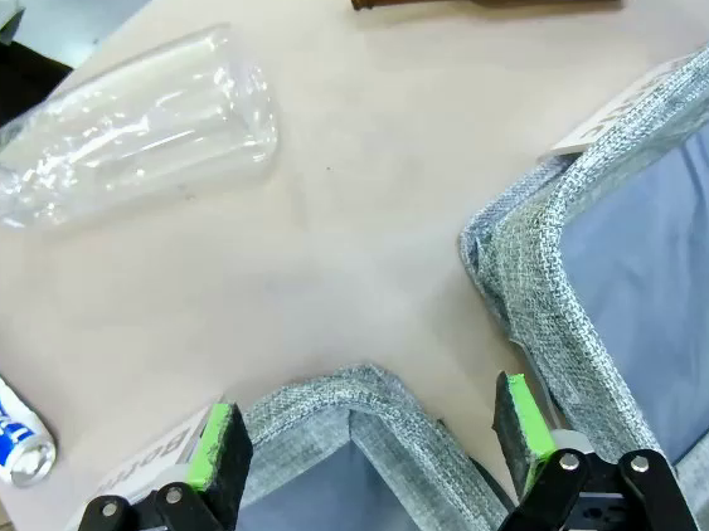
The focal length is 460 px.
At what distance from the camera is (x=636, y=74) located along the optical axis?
243 millimetres

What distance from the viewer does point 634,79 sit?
0.243 metres

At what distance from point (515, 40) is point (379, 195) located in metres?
0.138

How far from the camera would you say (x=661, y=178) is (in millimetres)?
231

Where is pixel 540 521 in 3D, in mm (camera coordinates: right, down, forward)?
(36, 48, 72)

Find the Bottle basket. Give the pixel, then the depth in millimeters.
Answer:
[355, 393], 175 millimeters

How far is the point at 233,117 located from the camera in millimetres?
277

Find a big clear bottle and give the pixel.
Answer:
(130, 127)

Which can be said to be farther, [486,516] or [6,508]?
[6,508]

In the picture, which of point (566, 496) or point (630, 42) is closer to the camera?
point (566, 496)

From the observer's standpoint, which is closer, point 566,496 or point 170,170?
point 566,496

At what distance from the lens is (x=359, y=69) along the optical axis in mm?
269

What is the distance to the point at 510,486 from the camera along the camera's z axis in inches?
8.67

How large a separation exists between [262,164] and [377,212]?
7.7 cm

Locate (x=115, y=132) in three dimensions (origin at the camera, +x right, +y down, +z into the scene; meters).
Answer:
(-0.173, -0.098, 0.291)

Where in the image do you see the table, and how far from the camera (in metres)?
[317,222], 0.261 metres

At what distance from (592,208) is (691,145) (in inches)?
3.71

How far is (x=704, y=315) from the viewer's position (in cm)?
21.7

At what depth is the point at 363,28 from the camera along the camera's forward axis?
27.3 centimetres

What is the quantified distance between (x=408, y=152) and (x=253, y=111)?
10.2cm
